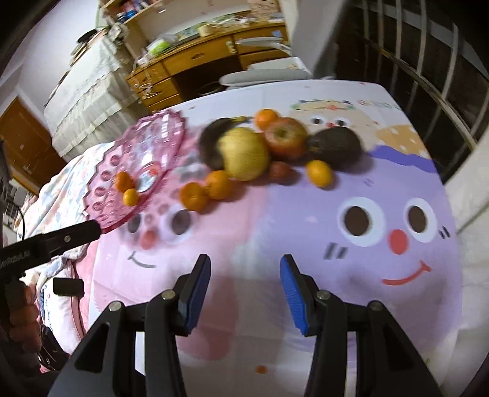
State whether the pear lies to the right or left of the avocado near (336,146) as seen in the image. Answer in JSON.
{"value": "left"}

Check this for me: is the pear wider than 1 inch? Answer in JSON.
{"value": true}

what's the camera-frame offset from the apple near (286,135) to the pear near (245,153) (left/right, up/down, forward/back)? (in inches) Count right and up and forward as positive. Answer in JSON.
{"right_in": -2, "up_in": -1, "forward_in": 0}

